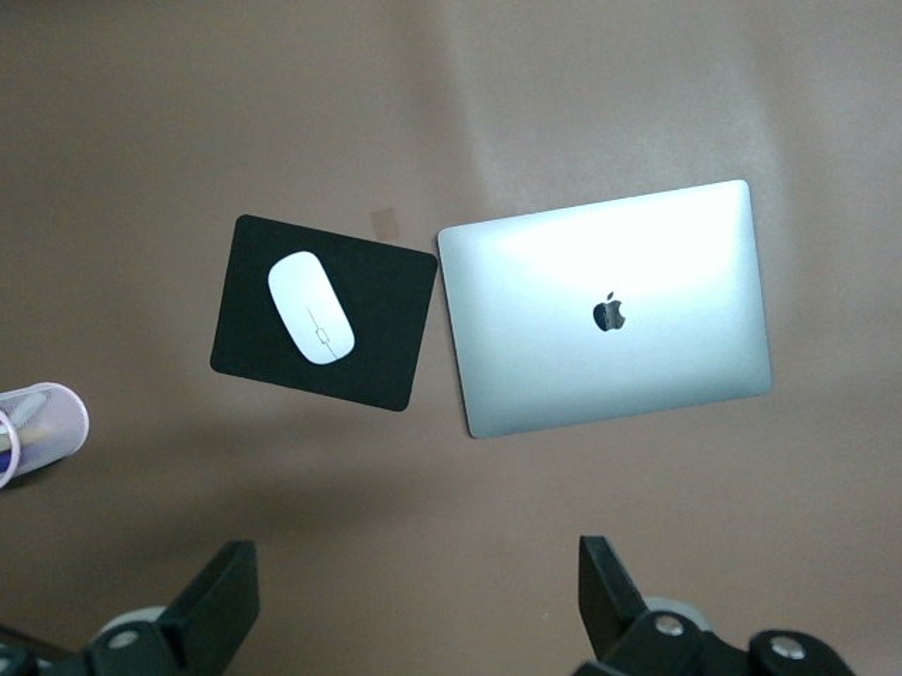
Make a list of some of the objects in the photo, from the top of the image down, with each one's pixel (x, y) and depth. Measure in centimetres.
black mouse pad: [384, 290]; 54.1 cm
white computer mouse: [303, 296]; 52.1 cm
silver laptop: [632, 306]; 53.1 cm
white pen cup: [41, 424]; 51.2 cm

